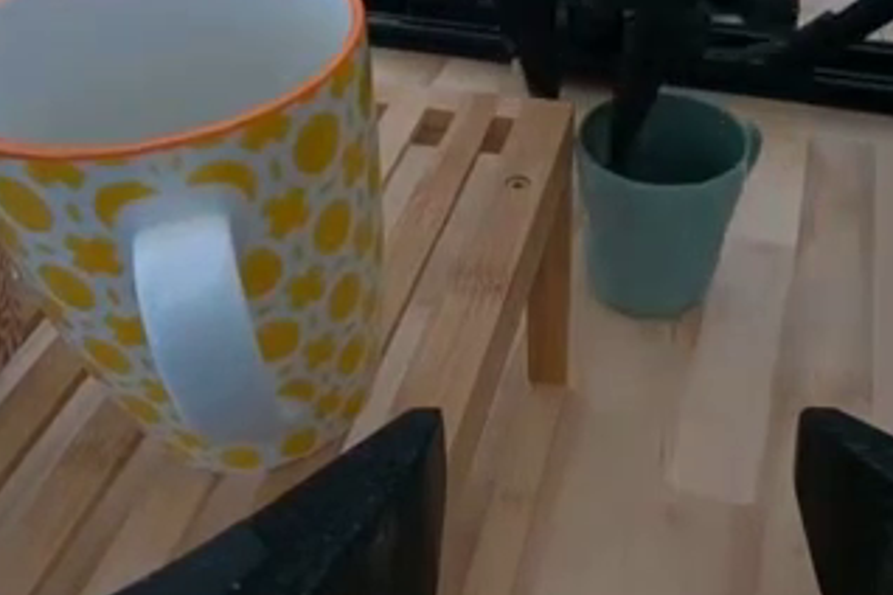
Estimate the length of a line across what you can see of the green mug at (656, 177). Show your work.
Actual span ≈ 12.2 cm
Endpoints: (613, 309), (685, 94)
Span in pixels = sqrt((685 - 613)^2 + (309 - 94)^2) = 227 px
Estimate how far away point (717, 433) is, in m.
0.447
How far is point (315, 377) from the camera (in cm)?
21.1
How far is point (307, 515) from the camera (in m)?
0.076
